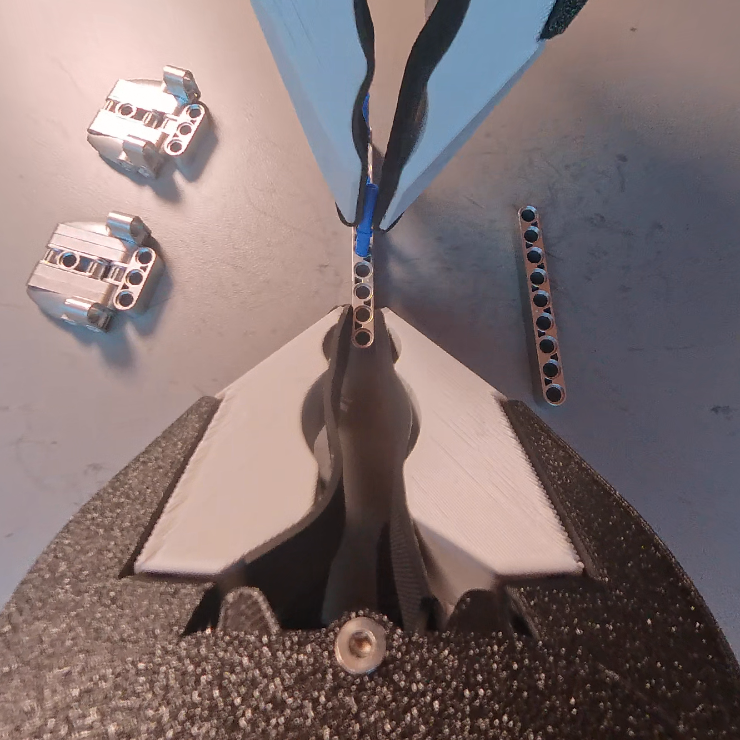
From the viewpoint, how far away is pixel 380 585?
136 millimetres

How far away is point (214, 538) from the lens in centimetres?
6.9

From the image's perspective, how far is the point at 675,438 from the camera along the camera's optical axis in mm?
147

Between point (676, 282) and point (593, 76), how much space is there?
9.3cm

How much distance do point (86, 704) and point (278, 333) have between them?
117 millimetres

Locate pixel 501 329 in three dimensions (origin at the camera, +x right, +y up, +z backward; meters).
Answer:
(0.046, 0.014, -0.156)

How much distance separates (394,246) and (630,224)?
3.49 inches

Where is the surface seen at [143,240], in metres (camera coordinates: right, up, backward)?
(-0.081, 0.046, -0.158)

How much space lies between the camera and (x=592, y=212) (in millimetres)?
167

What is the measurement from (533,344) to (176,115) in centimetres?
15.5

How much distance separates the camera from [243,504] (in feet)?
0.24

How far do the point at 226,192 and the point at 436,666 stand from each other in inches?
6.49

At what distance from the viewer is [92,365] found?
15.1 cm

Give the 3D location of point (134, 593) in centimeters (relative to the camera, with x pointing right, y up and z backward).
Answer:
(-3.2, -3.0, -6.2)

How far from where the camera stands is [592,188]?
6.66 inches

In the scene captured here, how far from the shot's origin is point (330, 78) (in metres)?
0.10

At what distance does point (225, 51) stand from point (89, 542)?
195mm

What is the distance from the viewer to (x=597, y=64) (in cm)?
18.3
